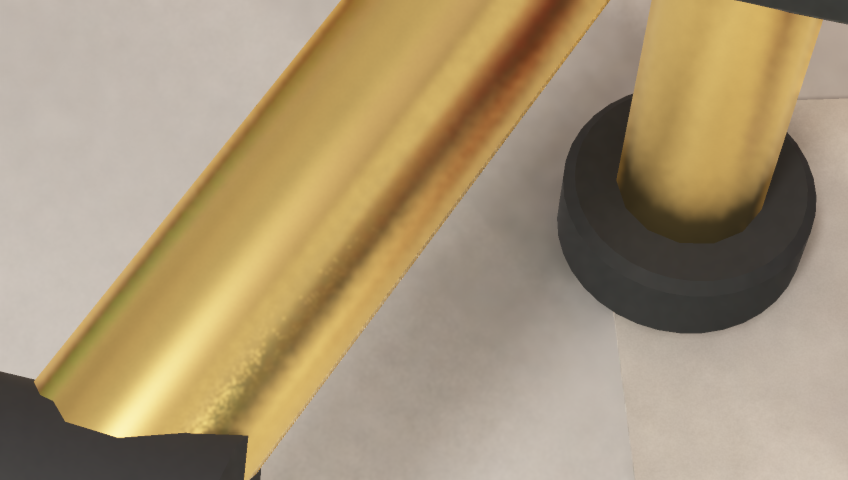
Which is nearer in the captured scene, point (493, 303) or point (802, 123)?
point (493, 303)

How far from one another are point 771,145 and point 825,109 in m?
0.13

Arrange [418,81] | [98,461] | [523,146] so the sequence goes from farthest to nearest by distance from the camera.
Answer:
[523,146], [418,81], [98,461]

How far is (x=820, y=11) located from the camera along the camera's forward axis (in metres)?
0.53

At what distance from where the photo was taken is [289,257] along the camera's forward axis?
418 millimetres

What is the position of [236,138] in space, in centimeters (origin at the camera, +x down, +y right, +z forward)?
(-2.5, -4.6, 44.0)

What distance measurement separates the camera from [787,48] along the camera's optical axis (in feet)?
1.85

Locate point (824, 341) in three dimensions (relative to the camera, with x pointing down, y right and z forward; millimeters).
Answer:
(38, 149, 673)

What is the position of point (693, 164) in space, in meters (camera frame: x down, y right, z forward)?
(-0.026, 0.092, 0.613)

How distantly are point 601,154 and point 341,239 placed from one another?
0.27 meters

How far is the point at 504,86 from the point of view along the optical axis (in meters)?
0.44

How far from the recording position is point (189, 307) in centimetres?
41.2

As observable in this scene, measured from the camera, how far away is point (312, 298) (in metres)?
0.42

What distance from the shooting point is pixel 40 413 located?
405mm

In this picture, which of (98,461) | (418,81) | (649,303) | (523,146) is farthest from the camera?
(523,146)

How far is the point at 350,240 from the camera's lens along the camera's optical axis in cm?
42.4

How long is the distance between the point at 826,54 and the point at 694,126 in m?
0.17

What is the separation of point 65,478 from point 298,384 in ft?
0.20

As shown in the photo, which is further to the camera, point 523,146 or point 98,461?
point 523,146

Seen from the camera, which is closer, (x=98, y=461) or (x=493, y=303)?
(x=98, y=461)

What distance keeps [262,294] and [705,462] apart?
0.910 feet

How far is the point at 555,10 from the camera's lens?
17.72 inches

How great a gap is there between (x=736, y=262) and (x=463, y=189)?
0.746 ft
